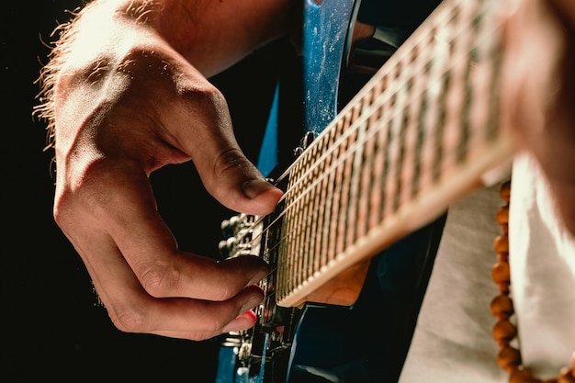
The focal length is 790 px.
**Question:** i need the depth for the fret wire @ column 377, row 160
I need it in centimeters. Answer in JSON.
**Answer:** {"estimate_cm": 26.2}

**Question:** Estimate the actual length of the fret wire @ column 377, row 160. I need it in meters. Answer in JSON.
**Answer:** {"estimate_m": 0.050}

